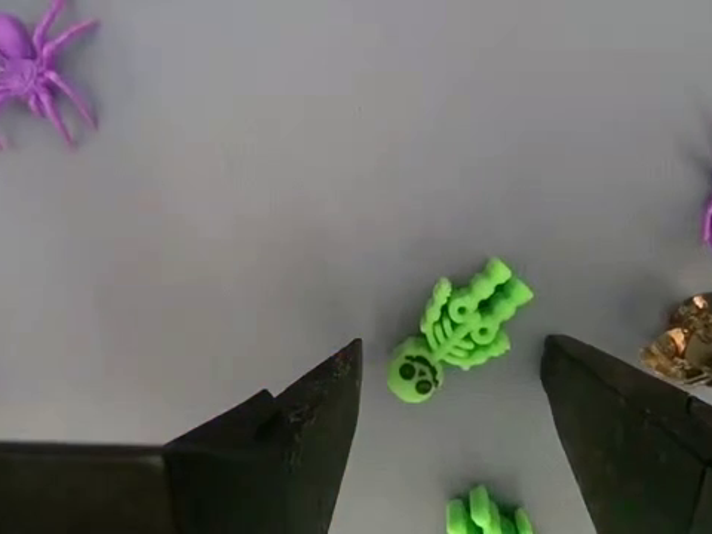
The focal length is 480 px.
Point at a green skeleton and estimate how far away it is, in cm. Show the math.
Position in the image: (463, 338)
Edges: (418, 402), (505, 264)
Size in the image = √((505 − 418)² + (402 − 264)²) = 163 px
True size ≈ 3.3 cm
Depth = focal length × true size / size in the image = 480 × 3.3 / 163 = 9.7 cm
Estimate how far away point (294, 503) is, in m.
0.062
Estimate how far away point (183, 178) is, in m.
0.105
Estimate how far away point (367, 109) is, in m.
0.101
